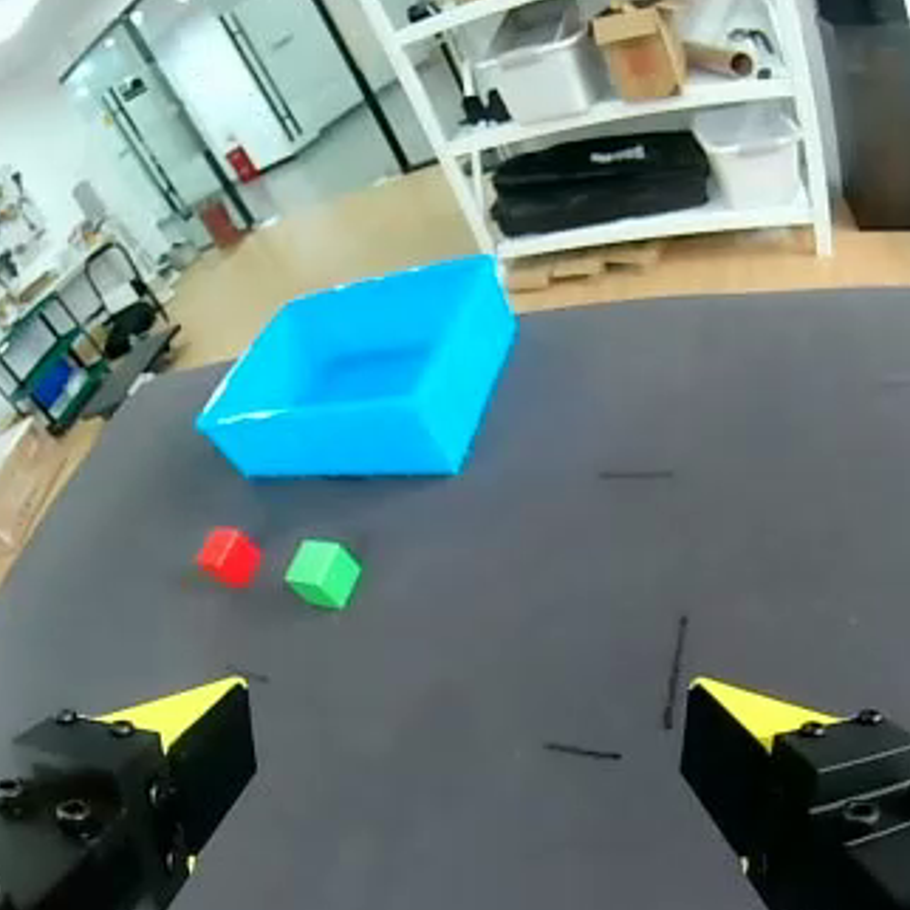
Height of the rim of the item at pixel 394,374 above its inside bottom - 71 mm
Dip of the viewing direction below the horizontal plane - 40 deg
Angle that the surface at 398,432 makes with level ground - 88 deg
